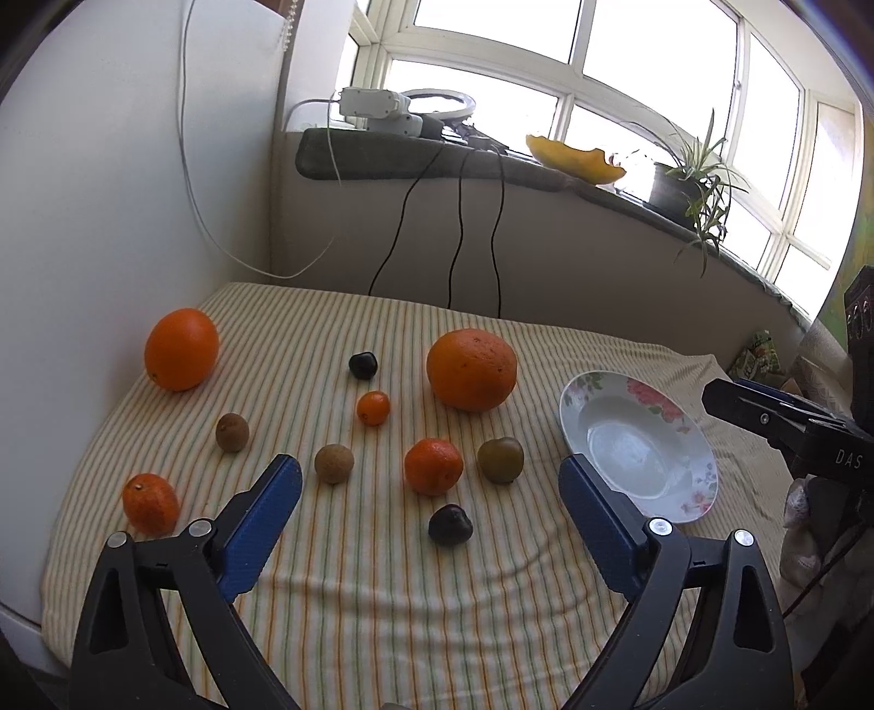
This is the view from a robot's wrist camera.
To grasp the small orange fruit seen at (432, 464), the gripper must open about 37 mm.
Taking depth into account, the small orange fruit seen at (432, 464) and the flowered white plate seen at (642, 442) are 217 mm apart.
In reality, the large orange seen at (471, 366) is 70 mm wide.
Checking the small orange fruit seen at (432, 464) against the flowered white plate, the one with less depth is the small orange fruit.
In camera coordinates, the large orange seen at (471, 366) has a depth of 248 mm.
